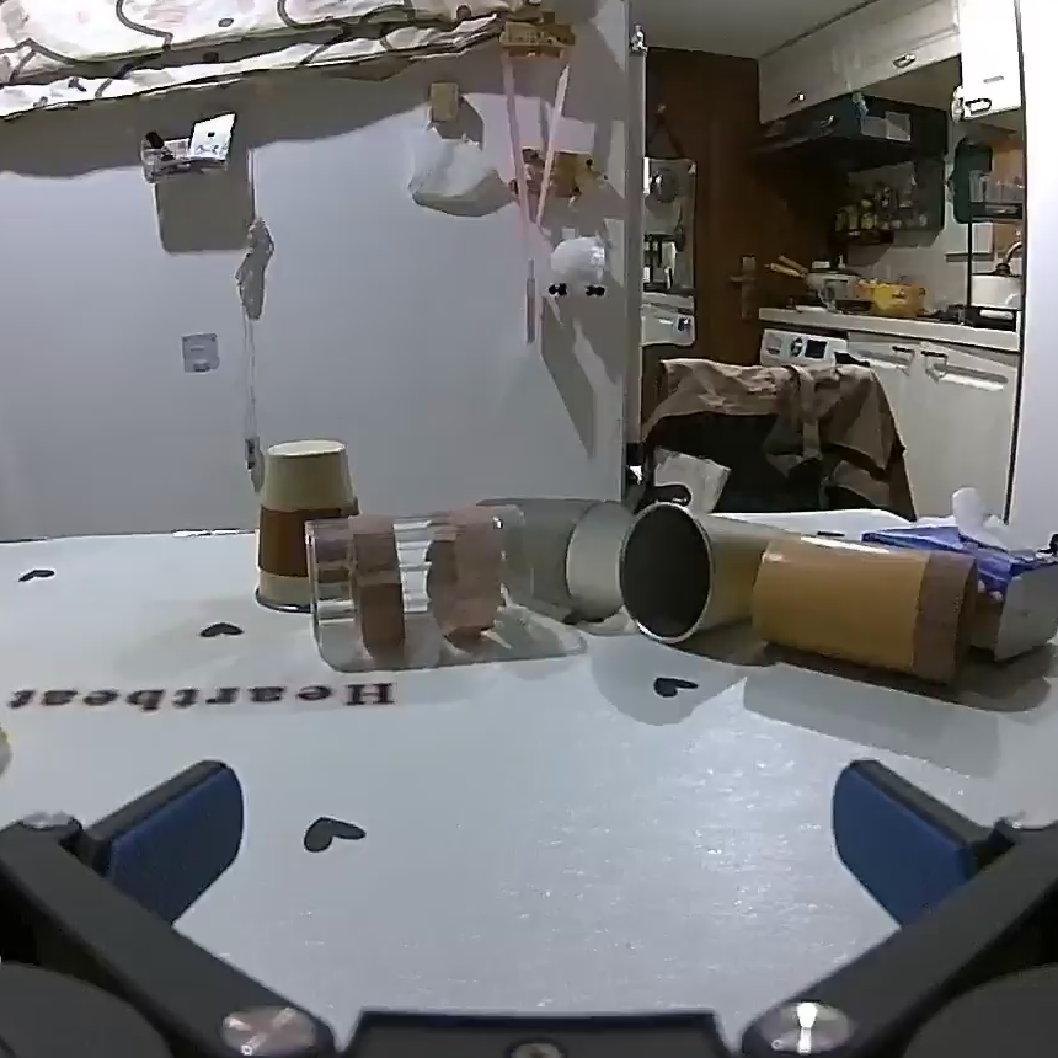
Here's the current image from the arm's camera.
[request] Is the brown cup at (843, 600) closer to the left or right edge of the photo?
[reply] right
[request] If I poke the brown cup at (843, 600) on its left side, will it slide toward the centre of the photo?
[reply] no
